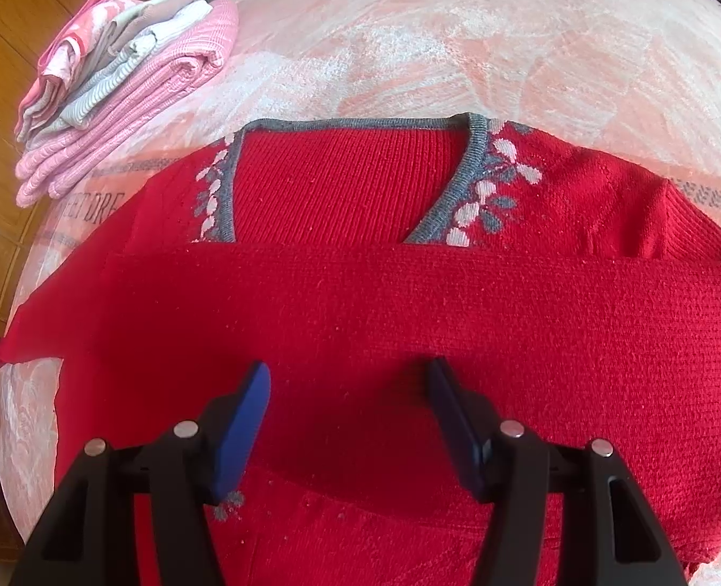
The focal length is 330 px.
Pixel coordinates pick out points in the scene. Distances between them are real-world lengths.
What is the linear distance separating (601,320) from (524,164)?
84 mm

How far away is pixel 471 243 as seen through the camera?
13.4 centimetres

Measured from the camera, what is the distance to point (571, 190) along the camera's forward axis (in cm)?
12.5

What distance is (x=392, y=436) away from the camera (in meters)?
0.114

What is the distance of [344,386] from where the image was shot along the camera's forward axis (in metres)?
0.124

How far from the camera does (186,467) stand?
0.197 ft

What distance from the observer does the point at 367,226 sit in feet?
0.507

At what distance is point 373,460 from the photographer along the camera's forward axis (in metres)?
0.113

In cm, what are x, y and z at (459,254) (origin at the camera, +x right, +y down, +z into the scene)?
(4.1, -1.6, 12.9)

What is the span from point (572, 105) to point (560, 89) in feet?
0.059

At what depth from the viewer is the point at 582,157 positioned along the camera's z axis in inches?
4.97

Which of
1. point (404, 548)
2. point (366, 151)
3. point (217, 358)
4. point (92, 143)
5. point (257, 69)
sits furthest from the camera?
point (92, 143)

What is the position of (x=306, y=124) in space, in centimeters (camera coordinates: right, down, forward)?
(-3.5, -11.1, 19.4)

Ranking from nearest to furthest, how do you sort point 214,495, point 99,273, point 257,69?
point 214,495, point 99,273, point 257,69

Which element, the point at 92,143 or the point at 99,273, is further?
the point at 92,143

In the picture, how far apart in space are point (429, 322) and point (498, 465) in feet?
0.212

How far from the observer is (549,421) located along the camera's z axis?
0.098 m

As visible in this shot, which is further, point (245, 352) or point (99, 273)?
point (99, 273)

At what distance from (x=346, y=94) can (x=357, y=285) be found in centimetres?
15.2

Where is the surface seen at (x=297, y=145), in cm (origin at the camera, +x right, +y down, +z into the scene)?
(-3.9, -9.3, 19.0)

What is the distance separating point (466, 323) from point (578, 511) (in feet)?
0.261

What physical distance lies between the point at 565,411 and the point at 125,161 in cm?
46.7

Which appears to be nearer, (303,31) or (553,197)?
(553,197)
